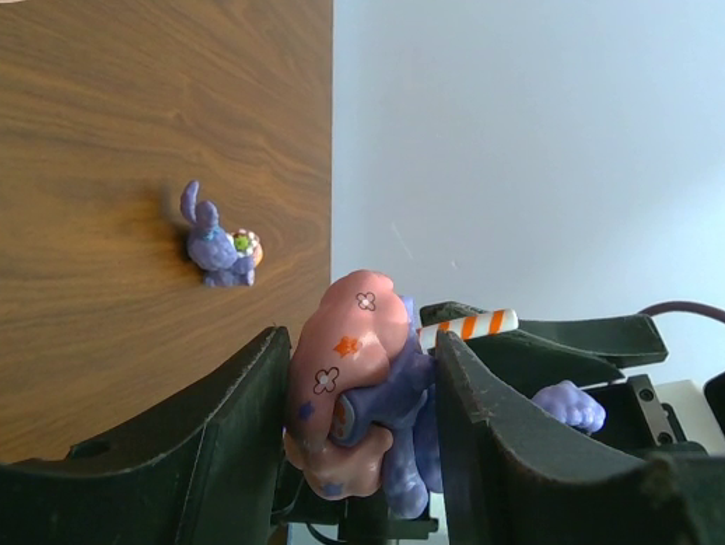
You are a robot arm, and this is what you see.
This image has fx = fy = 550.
Where along the depth axis is the spot at pixel [32, 317], counting from the camera? [centimetres]
Answer: 25.2
How far off is the spot at pixel [56, 296] from whoever took this picture? [centimetres]
Answer: 26.6
Depth estimate for the spot at pixel [514, 468], please. [centimetres]
Answer: 6.4
Taking depth into account, what's the distance between the spot at pixel [198, 21] and the spot at pixel [391, 465]? [centimetres]
Answer: 36.0
Estimate how far from the lens the spot at pixel [519, 418] is. [centimetres]
Answer: 8.7
Check whether the distance from the camera to the spot at pixel [636, 250] exceeds 40 cm.
Answer: yes
Is it more than 20 cm from the camera to the spot at pixel [391, 465]?
Answer: no
Please tell me the depth of the spot at pixel [198, 21] as seen from the camera. [centimetres]
Answer: 38.9
